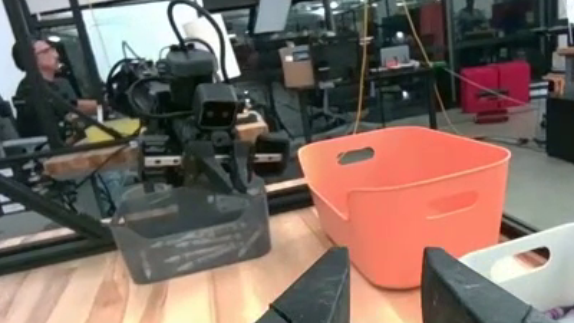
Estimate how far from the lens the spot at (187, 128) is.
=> 0.586 m
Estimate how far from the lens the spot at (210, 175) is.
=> 0.551 m
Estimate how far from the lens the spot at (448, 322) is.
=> 0.082 m
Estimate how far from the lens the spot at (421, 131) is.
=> 0.655 m
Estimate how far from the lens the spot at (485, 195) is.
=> 0.439 m
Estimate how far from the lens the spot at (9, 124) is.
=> 2.088 m
